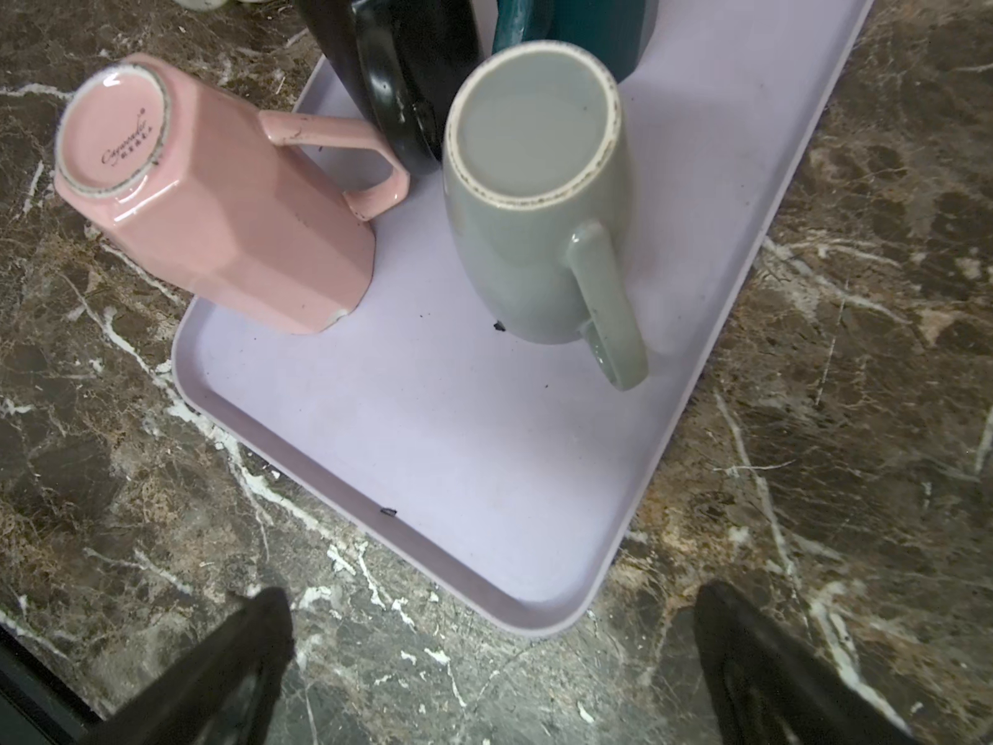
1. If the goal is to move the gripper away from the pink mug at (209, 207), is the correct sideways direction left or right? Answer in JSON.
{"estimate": "right"}
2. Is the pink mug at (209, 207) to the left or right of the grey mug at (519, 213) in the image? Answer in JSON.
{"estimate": "left"}
